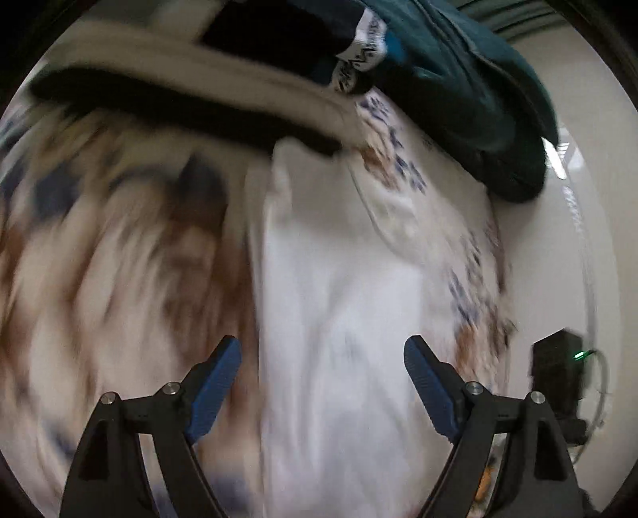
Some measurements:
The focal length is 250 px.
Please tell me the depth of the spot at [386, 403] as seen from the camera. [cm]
Around 20 cm.
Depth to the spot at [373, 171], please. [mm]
Looks like 238 mm.
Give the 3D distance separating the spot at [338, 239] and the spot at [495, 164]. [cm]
I get 63 cm.
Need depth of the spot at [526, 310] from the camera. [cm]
Its depth is about 58 cm.
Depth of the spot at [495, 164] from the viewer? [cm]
Depth: 50 cm.
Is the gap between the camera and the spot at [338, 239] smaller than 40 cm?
yes
